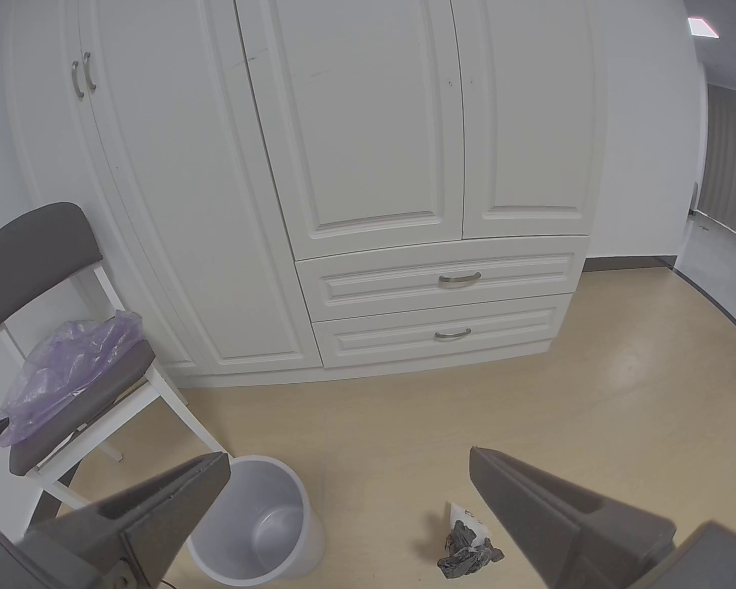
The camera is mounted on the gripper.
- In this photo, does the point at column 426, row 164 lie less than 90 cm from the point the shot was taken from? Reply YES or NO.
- YES
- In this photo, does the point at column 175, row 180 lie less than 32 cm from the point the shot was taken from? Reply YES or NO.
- NO
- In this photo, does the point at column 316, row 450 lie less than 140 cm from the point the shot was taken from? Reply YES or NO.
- YES
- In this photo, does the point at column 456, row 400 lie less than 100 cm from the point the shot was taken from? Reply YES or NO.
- YES
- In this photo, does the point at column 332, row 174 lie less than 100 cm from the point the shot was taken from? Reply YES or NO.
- YES
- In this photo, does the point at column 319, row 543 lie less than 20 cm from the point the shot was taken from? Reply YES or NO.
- NO
